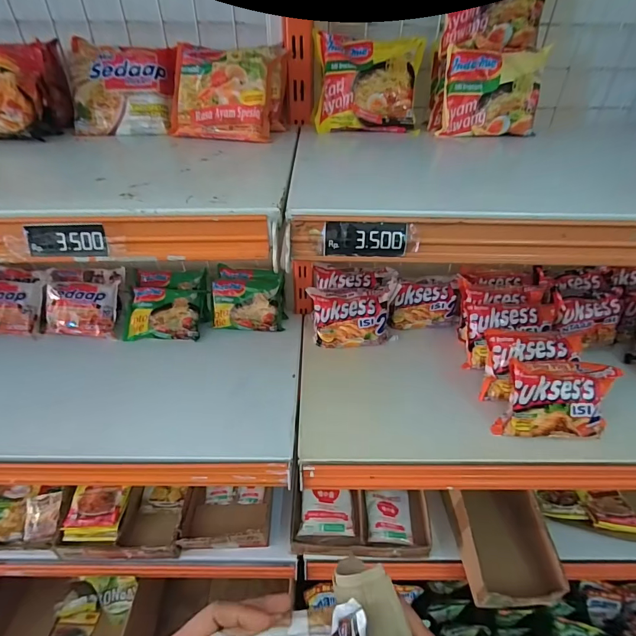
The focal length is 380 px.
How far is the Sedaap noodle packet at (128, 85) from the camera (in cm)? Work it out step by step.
Opposite edges: (70, 85), (174, 85)
Physical span ≈ 14.1 cm
Span in pixels = 174 − 70 = 104 px
Distance from the camera = focal length × physical span ÷ span in pixels = 380 × 14.1 ÷ 104 = 51.5 cm
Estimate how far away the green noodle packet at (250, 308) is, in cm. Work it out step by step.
Opposite edges: (212, 305), (281, 305)
Physical span ≈ 13.3 cm
Span in pixels = 281 − 212 = 69 px
Distance from the camera = focal length × physical span ÷ span in pixels = 380 × 13.3 ÷ 69 = 73.2 cm
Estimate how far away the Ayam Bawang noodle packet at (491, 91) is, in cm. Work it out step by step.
Opposite edges: (437, 93), (540, 92)
Physical span ≈ 13.3 cm
Span in pixels = √((540 − 437)² + (93 − 92)²) = 103 px
Distance from the camera = focal length × physical span ÷ span in pixels = 380 × 13.3 ÷ 103 = 49.1 cm
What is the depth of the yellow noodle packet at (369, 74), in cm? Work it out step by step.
Opposite edges: (314, 48), (425, 48)
Physical span ≈ 14.6 cm
Span in pixels = 425 − 314 = 111 px
Distance from the camera = focal length × physical span ÷ span in pixels = 380 × 14.6 ÷ 111 = 50.0 cm
